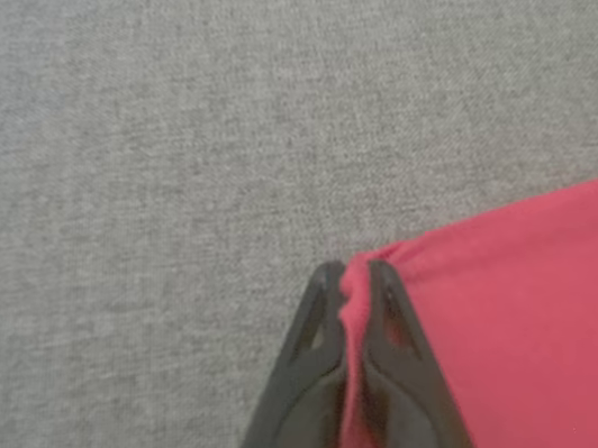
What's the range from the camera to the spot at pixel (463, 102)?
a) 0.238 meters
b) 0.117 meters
b) 0.117 meters
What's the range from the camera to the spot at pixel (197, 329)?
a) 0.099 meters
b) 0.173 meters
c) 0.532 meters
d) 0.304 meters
a) 0.099 meters
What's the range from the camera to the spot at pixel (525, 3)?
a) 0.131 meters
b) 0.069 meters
a) 0.131 meters
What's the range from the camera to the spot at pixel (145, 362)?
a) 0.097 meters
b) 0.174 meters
a) 0.097 meters
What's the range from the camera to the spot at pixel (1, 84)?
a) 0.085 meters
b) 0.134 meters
b) 0.134 meters
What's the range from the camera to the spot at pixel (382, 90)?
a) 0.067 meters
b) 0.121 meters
b) 0.121 meters
